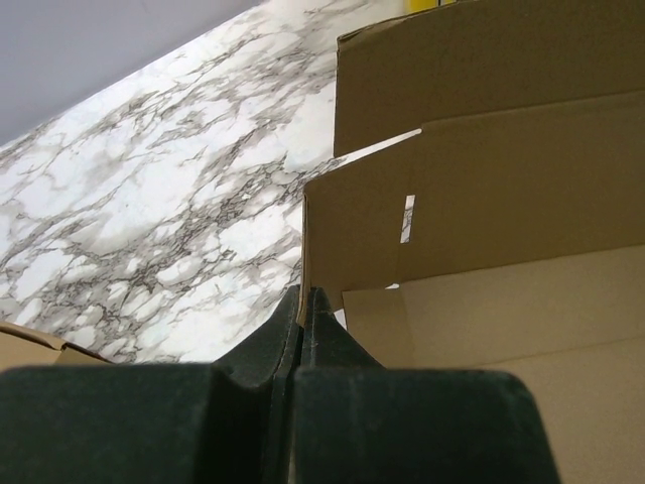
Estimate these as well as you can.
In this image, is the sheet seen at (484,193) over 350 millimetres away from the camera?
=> Nope
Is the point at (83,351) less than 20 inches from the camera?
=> Yep
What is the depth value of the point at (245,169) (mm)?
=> 364 millimetres
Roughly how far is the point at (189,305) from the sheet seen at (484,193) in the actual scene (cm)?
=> 22.3 centimetres
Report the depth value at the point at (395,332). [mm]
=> 227 millimetres
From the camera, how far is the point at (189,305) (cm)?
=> 30.0 centimetres
